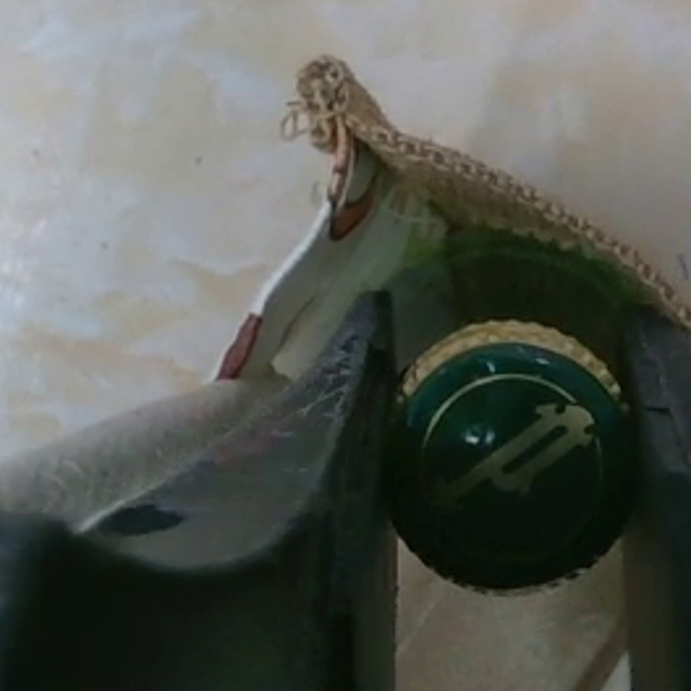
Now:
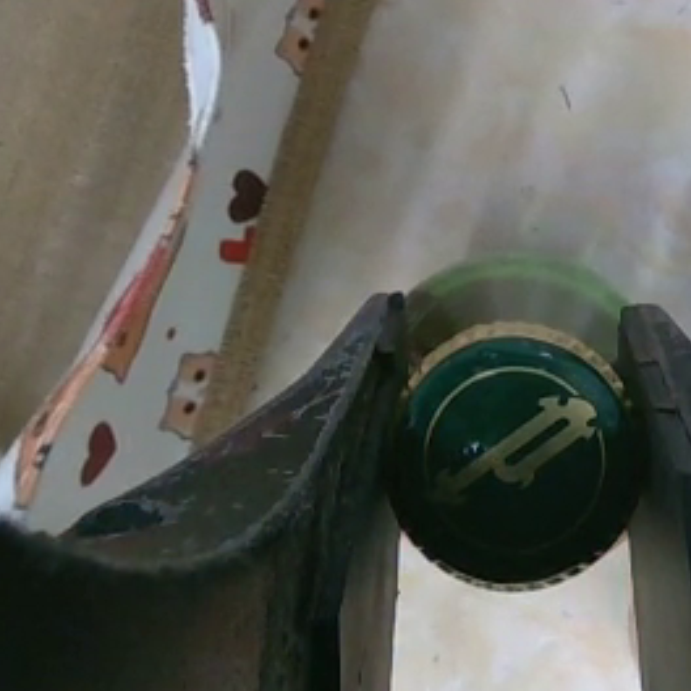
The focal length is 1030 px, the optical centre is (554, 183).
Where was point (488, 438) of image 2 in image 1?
on the gripper
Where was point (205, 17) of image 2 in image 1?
moved
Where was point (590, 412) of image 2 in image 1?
on the gripper
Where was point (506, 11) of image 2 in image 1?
[623, 174]
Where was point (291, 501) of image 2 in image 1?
on the gripper
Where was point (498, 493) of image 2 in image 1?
on the gripper
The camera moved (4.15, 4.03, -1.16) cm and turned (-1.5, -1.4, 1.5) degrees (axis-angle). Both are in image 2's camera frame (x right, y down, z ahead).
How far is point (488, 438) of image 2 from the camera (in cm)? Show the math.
In image 1: it moves with the camera, so can't triangulate
Estimated depth ≈ 9.4 cm
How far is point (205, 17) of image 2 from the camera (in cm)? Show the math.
In image 1: it moved, so can't triangulate
Estimated depth ≈ 15.9 cm
